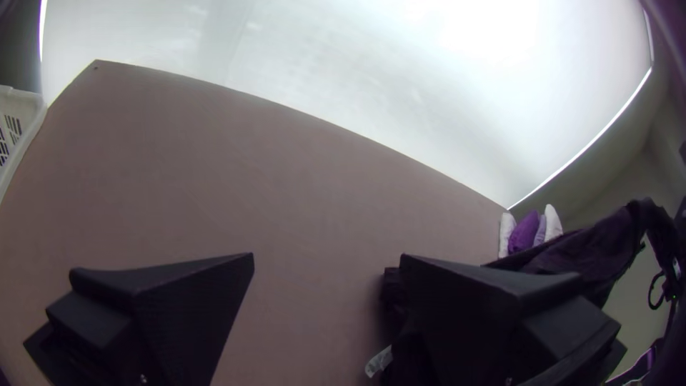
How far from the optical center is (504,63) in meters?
0.427

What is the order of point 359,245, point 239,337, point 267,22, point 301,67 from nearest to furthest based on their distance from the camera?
point 239,337
point 359,245
point 267,22
point 301,67

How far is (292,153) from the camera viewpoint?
1.053 feet

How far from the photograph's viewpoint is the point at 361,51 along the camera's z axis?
421mm

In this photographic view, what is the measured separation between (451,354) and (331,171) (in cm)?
29.3

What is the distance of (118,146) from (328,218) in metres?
0.262

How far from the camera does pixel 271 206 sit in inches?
10.28

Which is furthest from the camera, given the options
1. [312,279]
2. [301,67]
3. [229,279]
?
[301,67]

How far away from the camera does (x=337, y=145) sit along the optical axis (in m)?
0.380

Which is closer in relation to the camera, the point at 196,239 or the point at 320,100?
the point at 196,239

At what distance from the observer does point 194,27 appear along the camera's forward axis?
325 mm

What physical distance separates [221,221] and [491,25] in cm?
63.4

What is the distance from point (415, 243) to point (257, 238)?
232 millimetres

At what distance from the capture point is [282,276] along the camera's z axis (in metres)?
0.223

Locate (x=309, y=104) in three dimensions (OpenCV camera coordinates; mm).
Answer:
(-34, -201, 507)

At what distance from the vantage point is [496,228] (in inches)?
22.13

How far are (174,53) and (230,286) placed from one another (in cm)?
49.0

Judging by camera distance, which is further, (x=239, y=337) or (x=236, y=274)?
(x=239, y=337)

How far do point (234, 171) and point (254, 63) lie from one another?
0.281 m

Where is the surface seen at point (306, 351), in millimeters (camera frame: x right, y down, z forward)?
(-18, 139, 192)

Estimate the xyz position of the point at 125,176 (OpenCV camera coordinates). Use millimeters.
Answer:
(-202, -22, 188)

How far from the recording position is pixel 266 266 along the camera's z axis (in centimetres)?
22.1

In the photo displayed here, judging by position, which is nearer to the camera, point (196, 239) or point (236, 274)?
point (236, 274)
